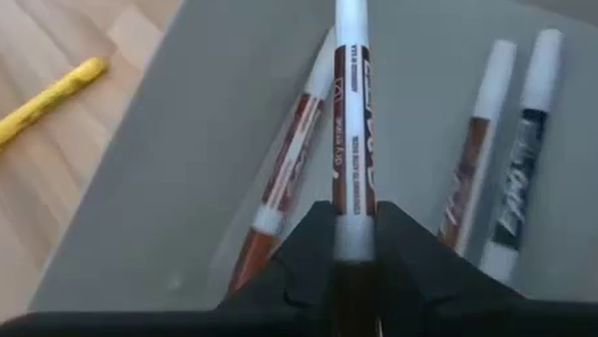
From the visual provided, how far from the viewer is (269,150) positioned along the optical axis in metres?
0.188

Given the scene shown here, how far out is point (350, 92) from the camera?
11.3 centimetres

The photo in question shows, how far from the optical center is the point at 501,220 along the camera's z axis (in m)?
0.144

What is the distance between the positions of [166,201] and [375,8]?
0.374 feet

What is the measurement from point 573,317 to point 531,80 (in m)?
0.132

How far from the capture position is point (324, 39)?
0.182m

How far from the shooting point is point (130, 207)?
13.7cm

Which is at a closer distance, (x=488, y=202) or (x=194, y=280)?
(x=488, y=202)

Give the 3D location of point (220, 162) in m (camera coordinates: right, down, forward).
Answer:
(-0.030, -0.002, 0.165)

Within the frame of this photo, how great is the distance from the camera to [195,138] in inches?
5.81

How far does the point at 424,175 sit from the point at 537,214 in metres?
0.041

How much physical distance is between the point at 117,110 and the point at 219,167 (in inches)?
3.74

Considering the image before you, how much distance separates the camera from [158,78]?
124 millimetres

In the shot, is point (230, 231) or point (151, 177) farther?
point (230, 231)

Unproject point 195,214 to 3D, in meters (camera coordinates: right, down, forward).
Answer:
(-0.040, 0.017, 0.167)

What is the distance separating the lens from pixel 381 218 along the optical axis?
0.094 metres

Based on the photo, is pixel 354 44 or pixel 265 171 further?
pixel 265 171
